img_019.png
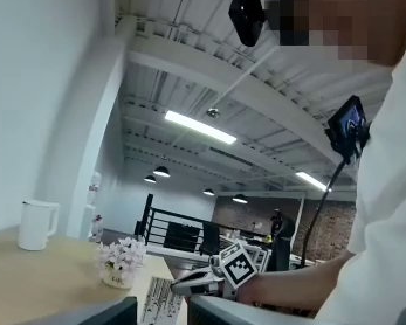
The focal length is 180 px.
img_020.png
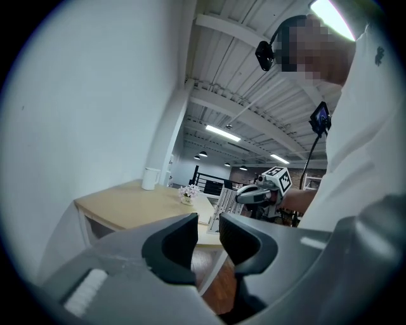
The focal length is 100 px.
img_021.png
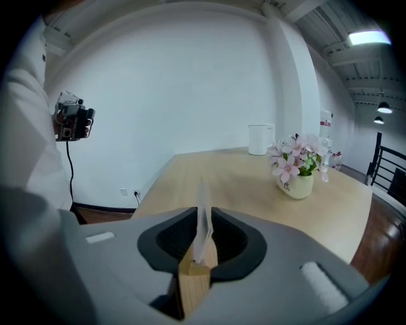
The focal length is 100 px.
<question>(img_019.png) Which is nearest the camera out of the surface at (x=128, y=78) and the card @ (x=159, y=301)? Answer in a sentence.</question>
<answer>It looks like the card @ (x=159, y=301) is nearer.</answer>
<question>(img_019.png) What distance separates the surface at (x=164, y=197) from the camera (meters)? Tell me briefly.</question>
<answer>Estimated at 4.11 meters.</answer>
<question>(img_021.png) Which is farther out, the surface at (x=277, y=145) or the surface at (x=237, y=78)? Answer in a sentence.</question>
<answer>The farther one is the surface at (x=237, y=78).</answer>
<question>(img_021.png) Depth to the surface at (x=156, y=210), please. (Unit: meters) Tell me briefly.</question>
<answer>0.25 meters or so.</answer>
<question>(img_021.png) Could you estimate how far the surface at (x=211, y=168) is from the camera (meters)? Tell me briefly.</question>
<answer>0.51 meters.</answer>
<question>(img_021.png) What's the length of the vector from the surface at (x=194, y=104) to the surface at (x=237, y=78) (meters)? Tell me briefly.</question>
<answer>Estimated: 0.51 meters.</answer>
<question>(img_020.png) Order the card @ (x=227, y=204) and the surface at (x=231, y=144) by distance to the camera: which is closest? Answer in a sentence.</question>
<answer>The card @ (x=227, y=204) is in front.</answer>
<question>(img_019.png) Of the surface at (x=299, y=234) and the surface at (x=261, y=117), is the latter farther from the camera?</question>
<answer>no</answer>
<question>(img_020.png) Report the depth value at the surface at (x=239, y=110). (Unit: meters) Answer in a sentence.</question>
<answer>It's 2.13 meters away.</answer>
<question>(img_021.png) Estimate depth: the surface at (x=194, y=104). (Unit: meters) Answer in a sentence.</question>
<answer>I'd say 0.80 meters.</answer>
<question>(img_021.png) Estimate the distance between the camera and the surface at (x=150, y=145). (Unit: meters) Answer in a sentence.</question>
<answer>The camera is 0.88 meters from the surface at (x=150, y=145).</answer>
